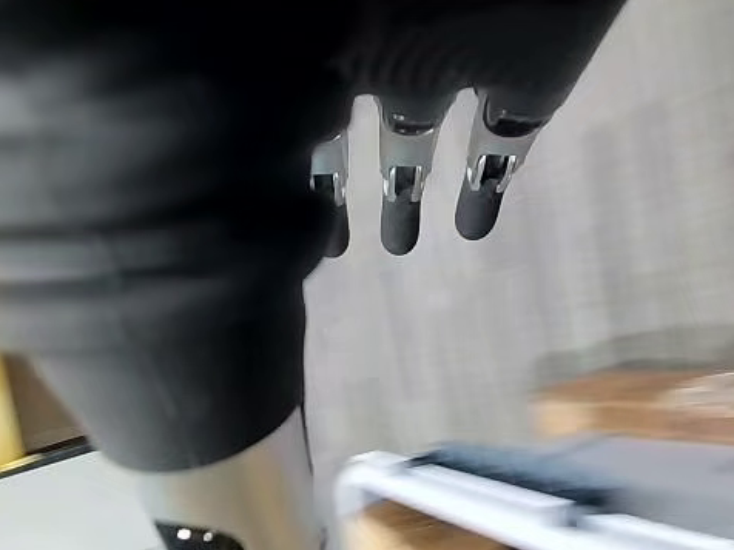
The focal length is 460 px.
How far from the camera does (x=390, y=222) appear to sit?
0.173 m

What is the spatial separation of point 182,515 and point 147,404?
0.074 ft

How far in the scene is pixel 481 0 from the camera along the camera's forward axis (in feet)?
0.211

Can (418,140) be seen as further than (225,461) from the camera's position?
Yes

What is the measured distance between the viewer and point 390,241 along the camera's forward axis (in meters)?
0.181

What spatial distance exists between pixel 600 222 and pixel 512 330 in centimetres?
23.9

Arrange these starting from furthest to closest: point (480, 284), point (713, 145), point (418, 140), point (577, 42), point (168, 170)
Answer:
point (480, 284) > point (713, 145) > point (418, 140) > point (577, 42) > point (168, 170)

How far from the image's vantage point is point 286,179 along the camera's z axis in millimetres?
63

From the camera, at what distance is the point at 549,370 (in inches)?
29.47

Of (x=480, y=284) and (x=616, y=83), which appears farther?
(x=480, y=284)

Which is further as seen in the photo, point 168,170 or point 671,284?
point 671,284

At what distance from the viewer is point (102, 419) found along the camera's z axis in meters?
0.067

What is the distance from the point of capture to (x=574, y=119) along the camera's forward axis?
0.667 metres

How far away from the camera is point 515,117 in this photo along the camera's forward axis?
11.1 cm

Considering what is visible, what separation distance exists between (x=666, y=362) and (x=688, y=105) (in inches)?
12.12

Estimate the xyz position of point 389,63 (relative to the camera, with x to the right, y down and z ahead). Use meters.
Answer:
(0.003, -0.031, 0.073)

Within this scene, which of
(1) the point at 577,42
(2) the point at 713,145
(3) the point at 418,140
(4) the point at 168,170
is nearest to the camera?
(4) the point at 168,170

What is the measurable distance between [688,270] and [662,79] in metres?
0.226

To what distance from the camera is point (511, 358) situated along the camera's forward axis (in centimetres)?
81.6

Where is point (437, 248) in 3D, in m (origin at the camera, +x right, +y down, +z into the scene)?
(0.142, -0.051, 0.949)

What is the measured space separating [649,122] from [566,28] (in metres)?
0.616

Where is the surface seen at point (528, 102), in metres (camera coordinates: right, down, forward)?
(0.032, -0.034, 0.096)

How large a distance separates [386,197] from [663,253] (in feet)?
1.810
